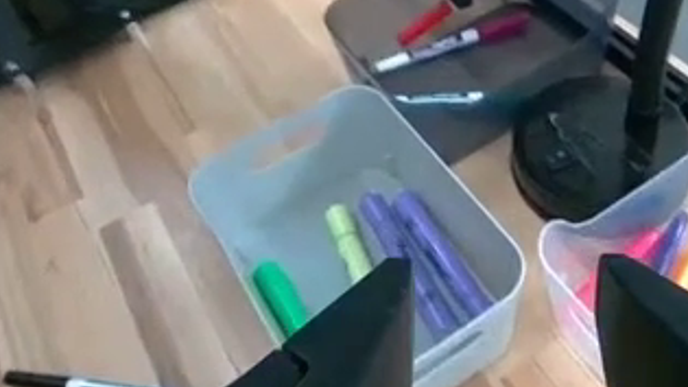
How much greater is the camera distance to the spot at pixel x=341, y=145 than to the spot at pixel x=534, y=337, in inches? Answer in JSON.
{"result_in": 2.7}
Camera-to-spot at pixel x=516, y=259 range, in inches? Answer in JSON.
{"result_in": 15.0}
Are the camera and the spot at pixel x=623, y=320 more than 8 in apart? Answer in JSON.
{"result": false}
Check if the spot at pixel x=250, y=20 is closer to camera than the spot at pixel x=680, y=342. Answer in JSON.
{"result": false}
